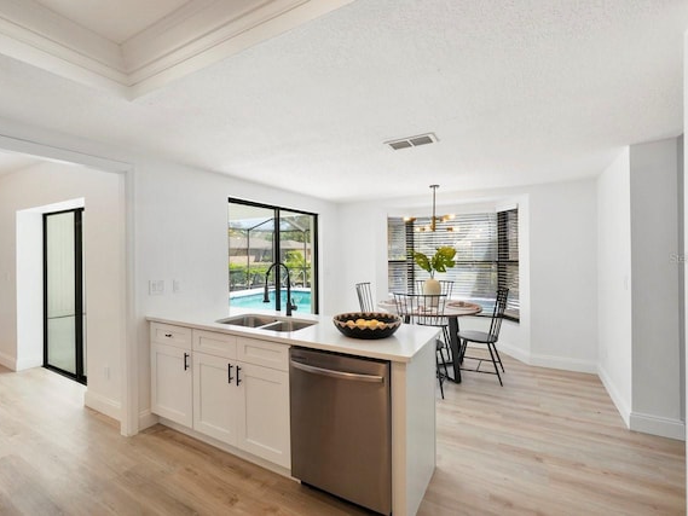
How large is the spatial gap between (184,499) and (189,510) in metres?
0.11

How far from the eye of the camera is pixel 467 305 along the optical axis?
4208mm

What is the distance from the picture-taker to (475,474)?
221cm

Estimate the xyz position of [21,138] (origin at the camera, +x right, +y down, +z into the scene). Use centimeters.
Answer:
(-210, -78, 219)

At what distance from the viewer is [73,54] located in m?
1.64

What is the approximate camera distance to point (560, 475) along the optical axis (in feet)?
7.19

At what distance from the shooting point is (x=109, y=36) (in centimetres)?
174

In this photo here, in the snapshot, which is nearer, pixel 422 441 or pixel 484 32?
pixel 484 32

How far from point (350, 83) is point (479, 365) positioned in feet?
12.1

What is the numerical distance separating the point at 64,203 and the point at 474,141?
414 cm

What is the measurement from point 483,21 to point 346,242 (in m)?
4.57

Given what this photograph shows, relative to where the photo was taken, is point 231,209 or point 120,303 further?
point 231,209

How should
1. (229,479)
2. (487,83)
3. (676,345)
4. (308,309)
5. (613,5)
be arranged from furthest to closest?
(308,309)
(676,345)
(229,479)
(487,83)
(613,5)

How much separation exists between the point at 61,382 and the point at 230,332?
2.99 meters

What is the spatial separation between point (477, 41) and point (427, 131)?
3.42 feet

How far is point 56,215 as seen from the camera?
13.9 feet

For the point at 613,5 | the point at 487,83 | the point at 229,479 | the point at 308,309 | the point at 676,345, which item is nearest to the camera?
the point at 613,5

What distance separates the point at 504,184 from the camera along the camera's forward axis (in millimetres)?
4305

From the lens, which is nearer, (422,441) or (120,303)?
(422,441)

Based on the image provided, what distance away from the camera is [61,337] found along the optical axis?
4191 mm

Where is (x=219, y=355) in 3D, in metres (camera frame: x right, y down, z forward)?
(-0.89, 0.70, 2.43)

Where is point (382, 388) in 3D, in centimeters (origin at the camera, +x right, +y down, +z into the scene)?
(20, 67, 177)

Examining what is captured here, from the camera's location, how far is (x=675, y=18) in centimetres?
132
